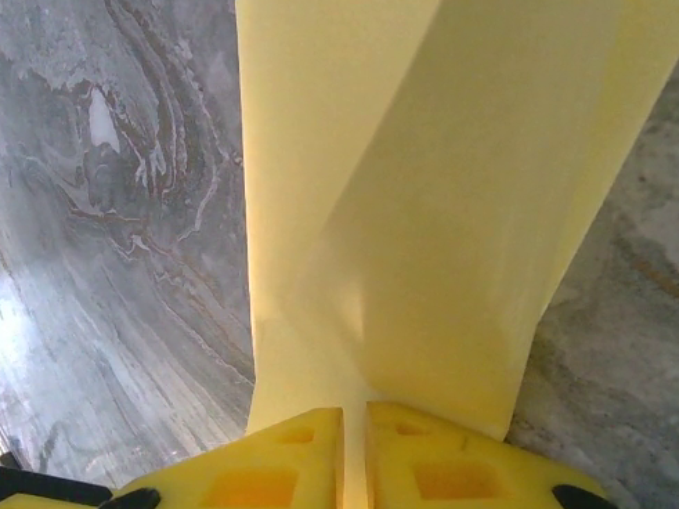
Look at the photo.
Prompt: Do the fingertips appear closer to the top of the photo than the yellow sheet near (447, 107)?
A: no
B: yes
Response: A

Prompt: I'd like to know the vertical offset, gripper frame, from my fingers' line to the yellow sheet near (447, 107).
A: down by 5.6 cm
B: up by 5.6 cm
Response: B

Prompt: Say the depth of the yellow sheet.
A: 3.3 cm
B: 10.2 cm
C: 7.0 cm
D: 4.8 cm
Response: C

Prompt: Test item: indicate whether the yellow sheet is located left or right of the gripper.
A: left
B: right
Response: B

